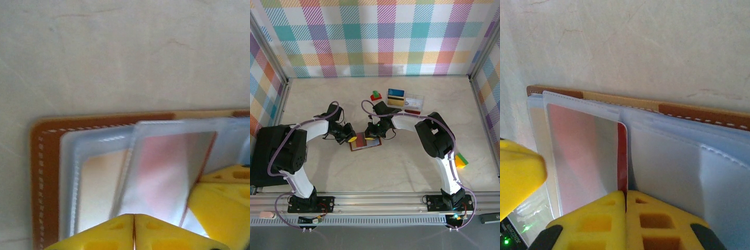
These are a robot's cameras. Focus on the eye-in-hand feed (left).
Query: Compared with the jaws, is the lifted sleeve at <162, 168> on the left or the right?
Result: Right.
Query: on the wrist cam picture how far up or down is the lifted sleeve at <162, 168> from where the fingers aim
[cm]
Result: 1.2 cm up.
Query: how far in front of the tool tip is the lifted sleeve at <162, 168>, along the approach
[cm]
Result: 2.4 cm.
